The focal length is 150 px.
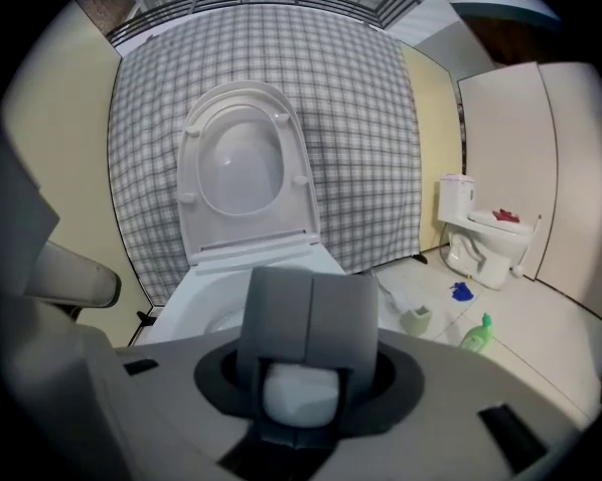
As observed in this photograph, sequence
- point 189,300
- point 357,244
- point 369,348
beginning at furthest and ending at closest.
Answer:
point 357,244 → point 189,300 → point 369,348

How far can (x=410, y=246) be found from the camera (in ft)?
3.226

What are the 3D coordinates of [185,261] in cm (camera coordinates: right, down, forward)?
(-58.4, 10.1, 66.6)

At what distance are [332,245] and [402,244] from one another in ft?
1.862

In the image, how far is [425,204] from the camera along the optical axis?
35.39 inches

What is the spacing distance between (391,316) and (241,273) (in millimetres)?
693

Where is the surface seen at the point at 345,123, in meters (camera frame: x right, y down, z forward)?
(0.216, -0.585, 0.630)

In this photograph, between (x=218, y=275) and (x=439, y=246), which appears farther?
(x=439, y=246)

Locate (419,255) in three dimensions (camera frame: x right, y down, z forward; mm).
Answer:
(950, 113, 1024)

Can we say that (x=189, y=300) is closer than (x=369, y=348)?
No

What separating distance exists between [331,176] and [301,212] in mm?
387

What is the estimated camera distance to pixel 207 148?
14.36 inches

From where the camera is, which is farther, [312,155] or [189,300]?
[312,155]

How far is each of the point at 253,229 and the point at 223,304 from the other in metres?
0.203

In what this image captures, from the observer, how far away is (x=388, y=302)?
2.286 feet

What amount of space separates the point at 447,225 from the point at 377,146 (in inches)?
31.81

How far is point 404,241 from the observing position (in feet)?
3.129

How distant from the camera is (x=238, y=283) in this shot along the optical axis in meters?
0.349

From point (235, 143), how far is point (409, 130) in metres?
1.019

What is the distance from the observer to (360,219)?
2.665ft

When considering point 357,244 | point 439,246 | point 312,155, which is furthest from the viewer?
point 439,246

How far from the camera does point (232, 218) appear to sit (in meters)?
0.375

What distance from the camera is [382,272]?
97.3 cm
